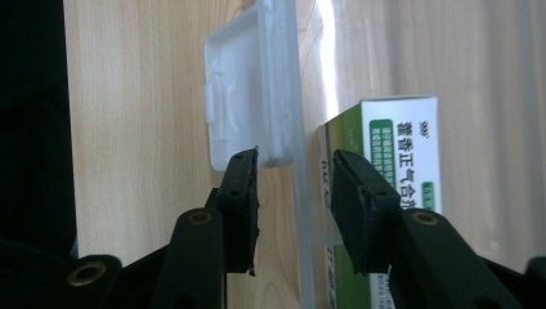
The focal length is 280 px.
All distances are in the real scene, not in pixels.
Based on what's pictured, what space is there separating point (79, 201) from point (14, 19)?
0.638 feet

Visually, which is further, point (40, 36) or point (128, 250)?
point (40, 36)

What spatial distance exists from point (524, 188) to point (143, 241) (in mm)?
270

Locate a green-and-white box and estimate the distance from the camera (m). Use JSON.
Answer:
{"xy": [393, 140], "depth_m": 0.105}

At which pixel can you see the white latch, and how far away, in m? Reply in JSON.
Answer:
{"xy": [247, 97], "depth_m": 0.132}

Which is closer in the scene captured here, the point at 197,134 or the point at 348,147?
the point at 348,147

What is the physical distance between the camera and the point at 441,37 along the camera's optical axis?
197 millimetres

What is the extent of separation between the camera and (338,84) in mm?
197

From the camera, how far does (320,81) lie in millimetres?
197

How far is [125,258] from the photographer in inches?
7.64

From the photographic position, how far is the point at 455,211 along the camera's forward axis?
0.639 ft

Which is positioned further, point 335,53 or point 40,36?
point 40,36

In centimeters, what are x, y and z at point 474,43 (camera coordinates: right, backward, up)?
(14.4, -19.7, 8.0)

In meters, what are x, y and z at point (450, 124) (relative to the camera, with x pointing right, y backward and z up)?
(0.126, -0.196, 0.022)

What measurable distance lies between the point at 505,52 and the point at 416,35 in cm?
6.4

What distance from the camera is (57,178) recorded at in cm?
25.6

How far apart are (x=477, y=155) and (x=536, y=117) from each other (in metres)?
0.050

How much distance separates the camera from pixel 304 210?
3.46 inches

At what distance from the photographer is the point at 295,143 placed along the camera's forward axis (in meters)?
0.103
